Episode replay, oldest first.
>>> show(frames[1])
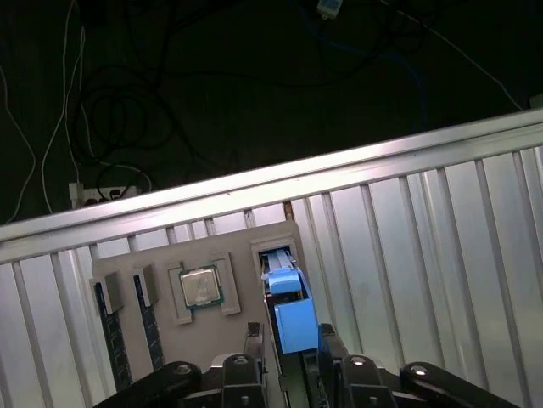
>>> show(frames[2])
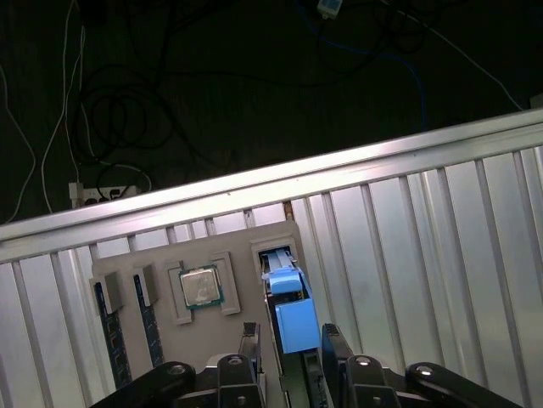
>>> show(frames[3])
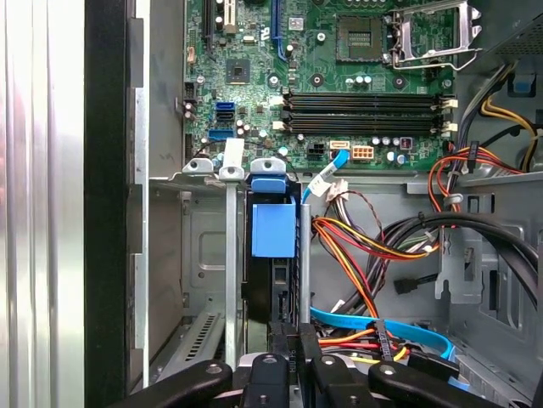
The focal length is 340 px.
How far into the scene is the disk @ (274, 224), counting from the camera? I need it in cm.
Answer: The depth is 16.4 cm.
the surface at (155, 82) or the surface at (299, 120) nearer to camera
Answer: The surface at (155, 82) is nearer the lens.
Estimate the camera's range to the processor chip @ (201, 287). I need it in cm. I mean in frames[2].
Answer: It's roughly 31.6 cm from the lens.
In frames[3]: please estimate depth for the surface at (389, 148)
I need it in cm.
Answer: The camera is 30.2 cm from the surface at (389, 148).
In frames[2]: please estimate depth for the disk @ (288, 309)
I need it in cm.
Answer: The disk @ (288, 309) sits about 17.8 cm away.
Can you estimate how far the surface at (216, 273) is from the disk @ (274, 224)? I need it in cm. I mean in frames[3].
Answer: I get 17.1 cm.
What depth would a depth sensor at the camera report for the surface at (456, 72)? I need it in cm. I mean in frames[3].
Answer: It's about 31.3 cm away.
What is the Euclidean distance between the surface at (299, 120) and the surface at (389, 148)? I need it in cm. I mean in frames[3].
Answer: It comes to 8.6 cm.
